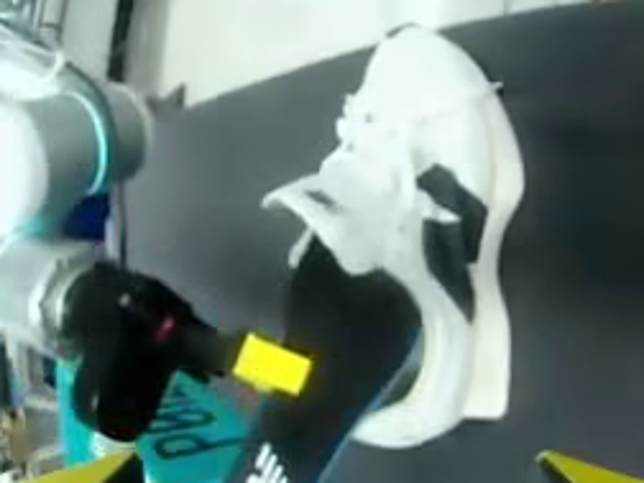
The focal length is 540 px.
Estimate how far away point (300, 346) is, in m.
0.330
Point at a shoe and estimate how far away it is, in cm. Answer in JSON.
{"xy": [417, 195], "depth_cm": 33.0}
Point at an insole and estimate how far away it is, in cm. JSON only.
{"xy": [353, 323], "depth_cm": 31.5}
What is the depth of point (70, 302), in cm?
36.1
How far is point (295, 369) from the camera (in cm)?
31.5
